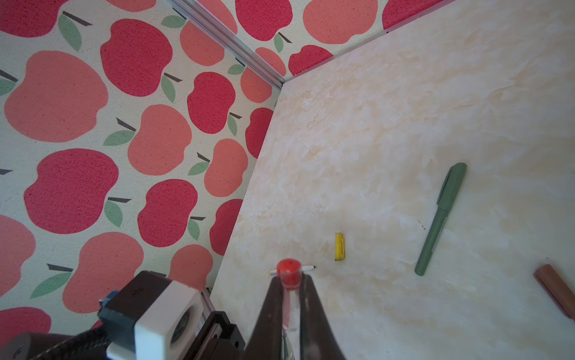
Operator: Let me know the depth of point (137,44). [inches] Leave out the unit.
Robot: 20.6
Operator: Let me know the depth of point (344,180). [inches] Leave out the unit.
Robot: 15.1
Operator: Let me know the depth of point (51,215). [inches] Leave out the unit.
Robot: 17.6
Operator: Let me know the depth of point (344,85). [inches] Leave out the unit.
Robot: 18.8
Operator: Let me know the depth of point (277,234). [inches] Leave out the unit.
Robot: 18.6
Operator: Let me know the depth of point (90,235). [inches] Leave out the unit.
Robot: 19.2
